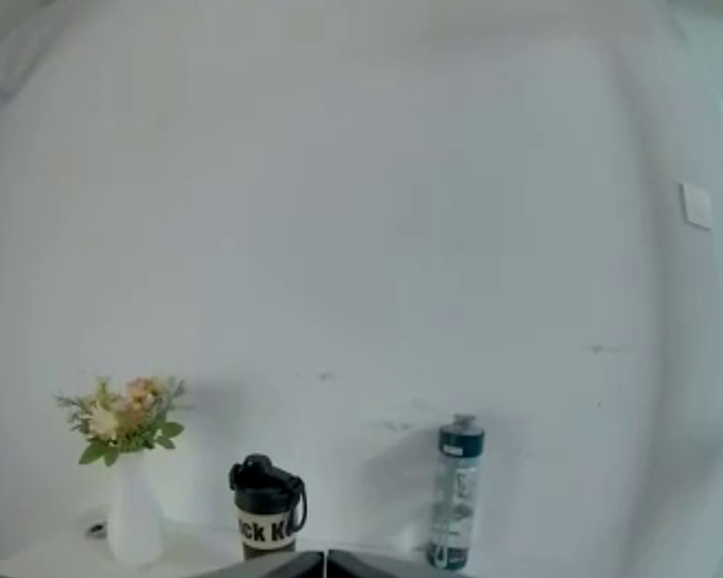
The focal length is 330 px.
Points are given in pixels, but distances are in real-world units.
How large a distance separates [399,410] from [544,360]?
10.30 inches

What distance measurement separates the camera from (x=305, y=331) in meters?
0.553

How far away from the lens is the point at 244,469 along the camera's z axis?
35.6 cm

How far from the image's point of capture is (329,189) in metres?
0.600

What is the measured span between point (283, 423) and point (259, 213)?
381mm

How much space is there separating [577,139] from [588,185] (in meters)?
0.097

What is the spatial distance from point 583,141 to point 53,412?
128.3 cm

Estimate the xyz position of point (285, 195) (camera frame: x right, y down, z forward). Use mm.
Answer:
(-132, -171, 603)

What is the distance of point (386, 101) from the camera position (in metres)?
0.629

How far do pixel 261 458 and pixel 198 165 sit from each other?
574 mm

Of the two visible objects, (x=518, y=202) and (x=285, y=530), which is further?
(x=518, y=202)

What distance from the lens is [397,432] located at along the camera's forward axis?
0.512 metres

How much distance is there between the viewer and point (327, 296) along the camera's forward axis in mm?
563

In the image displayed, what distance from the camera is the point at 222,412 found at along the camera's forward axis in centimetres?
53.4

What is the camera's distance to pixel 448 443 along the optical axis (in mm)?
450

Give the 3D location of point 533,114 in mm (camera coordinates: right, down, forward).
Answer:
(326, -346, 612)

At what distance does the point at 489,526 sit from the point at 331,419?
0.347 metres

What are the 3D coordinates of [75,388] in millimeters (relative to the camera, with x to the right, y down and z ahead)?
(-643, 184, 562)

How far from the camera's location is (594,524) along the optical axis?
0.454m

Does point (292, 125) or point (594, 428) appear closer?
point (594, 428)

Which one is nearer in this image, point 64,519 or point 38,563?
point 38,563
